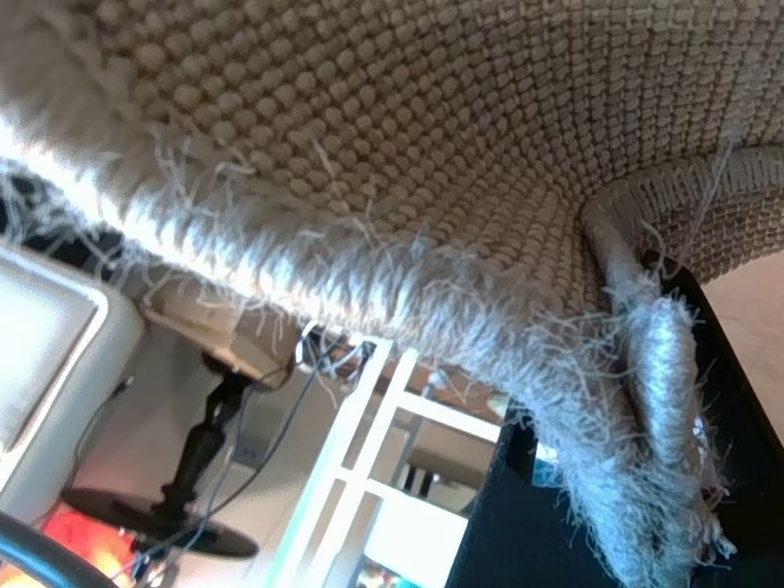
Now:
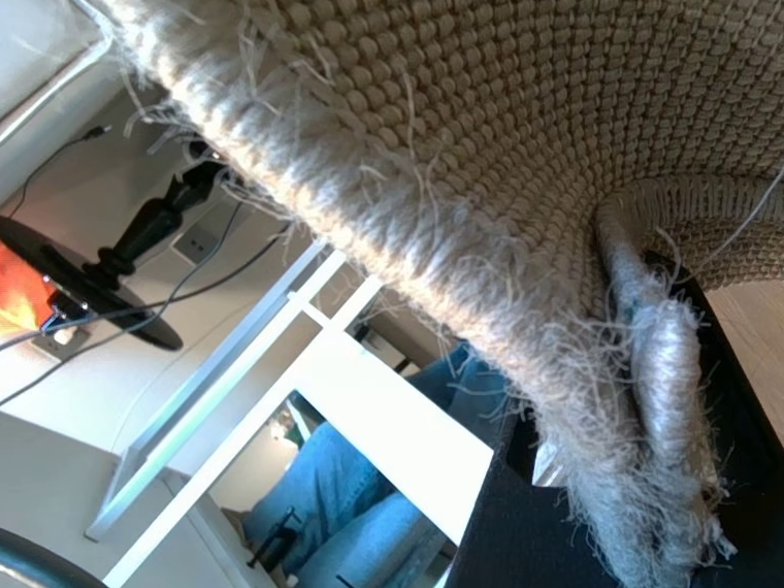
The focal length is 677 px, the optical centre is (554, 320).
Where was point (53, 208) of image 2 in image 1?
[113, 467]
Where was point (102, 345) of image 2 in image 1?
[191, 574]
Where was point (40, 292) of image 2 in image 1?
[121, 545]
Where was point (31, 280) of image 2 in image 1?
[110, 536]
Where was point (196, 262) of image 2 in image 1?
[254, 468]
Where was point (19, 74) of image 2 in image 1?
[41, 364]
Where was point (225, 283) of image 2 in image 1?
[282, 478]
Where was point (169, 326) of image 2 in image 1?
[242, 535]
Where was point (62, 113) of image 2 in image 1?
[85, 383]
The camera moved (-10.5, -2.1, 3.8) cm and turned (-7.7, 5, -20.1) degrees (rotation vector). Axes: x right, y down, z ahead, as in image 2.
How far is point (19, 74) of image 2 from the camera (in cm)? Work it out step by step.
Match in image 1: (41, 364)
Lens distortion: small
With the camera's turn undone = (41, 364) rotated by (7.7, -5, 20.1) degrees = (-34, 67)
Parallax in x = -34 - 19 = -53 px
Pixels from centre = -34 - 554 = -588 px
Depth = (focal length * move right - pixels from centre * move ahead) / parallax = (677 * (-10.5) - (-588) * 3.8) / (-53) = (-7108.5 - (-2234.4)) / (-53) = -4874.1 / (-53) = 92.0 cm
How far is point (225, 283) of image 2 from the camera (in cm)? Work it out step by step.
Match in image 1: (282, 478)
Lens distortion: small
With the camera's turn undone = (282, 478) rotated by (7.7, -5, 20.1) degrees = (192, 275)
Parallax in x = 192 - 225 = -33 px
Pixels from centre = 192 - 554 = -362 px
Depth = (focal length * move right - pixels from centre * move ahead) / parallax = (677 * (-10.5) - (-362) * 3.8) / (-33) = (-7108.5 - (-1375.6)) / (-33) = -5732.9 / (-33) = 173.7 cm
